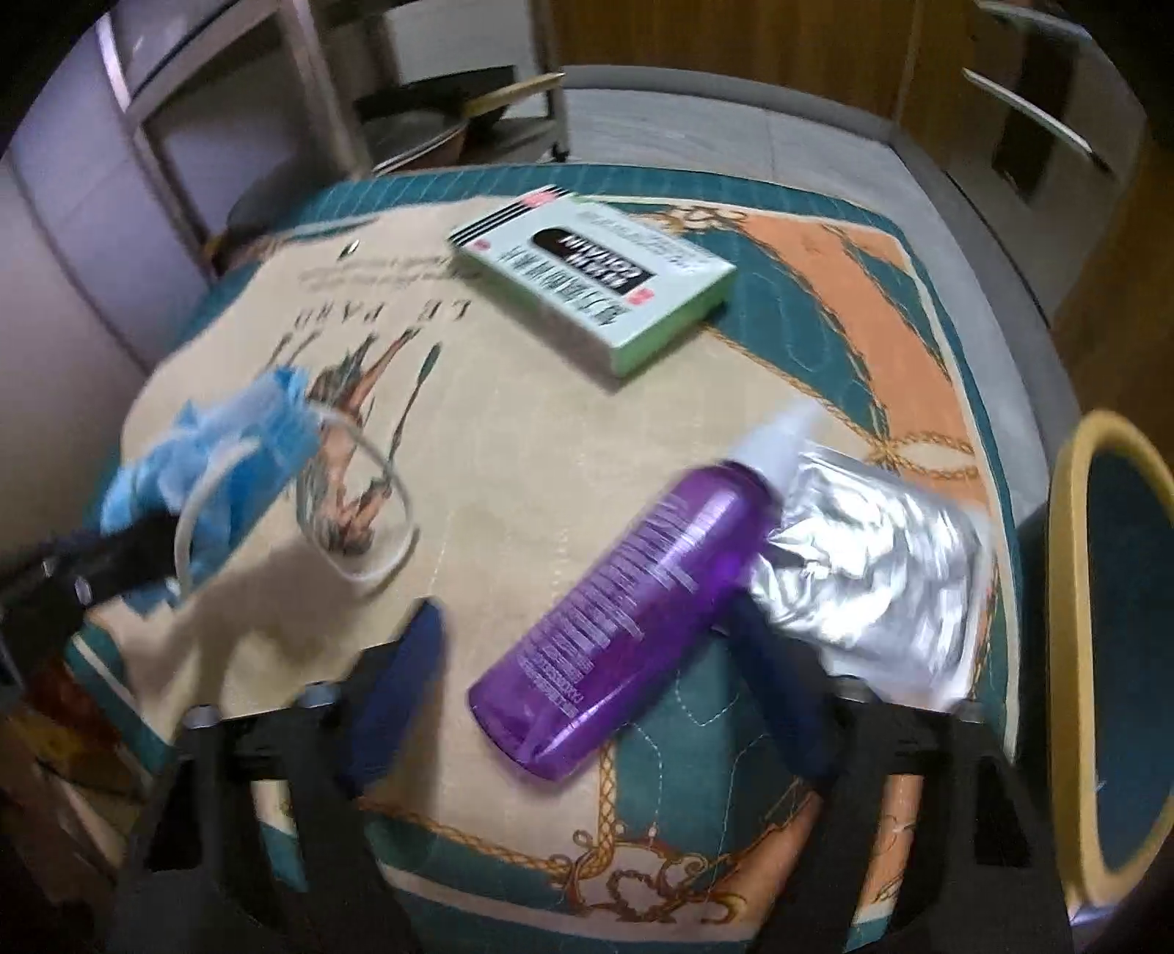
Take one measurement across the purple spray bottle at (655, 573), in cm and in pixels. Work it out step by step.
Physical span ≈ 3.0 cm
Endpoints: (620, 539), (708, 626)
Span in the image = sqrt((708 - 620)^2 + (626 - 539)^2) = 124 px
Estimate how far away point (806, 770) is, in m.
0.063
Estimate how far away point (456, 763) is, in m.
0.104
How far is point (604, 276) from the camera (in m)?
0.166
